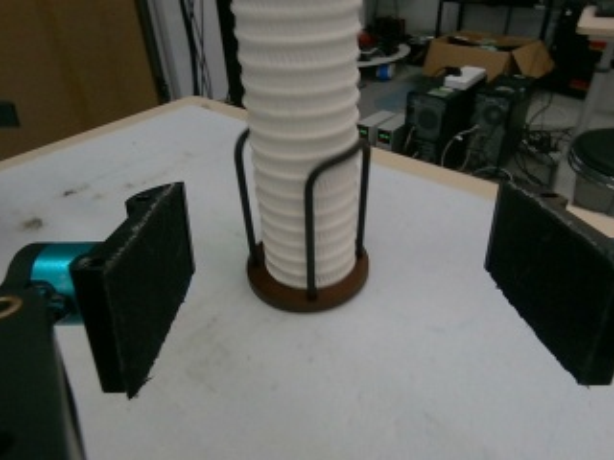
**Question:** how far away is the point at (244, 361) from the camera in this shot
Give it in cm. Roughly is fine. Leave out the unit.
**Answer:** 30

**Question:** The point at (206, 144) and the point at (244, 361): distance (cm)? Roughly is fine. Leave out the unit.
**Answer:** 39

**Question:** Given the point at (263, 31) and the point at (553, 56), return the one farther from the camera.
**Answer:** point at (553, 56)

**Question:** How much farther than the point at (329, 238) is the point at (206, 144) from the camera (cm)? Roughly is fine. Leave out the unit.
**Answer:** 29

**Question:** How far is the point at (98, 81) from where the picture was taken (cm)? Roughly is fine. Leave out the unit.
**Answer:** 185

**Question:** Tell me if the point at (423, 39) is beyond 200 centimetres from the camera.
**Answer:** Yes.

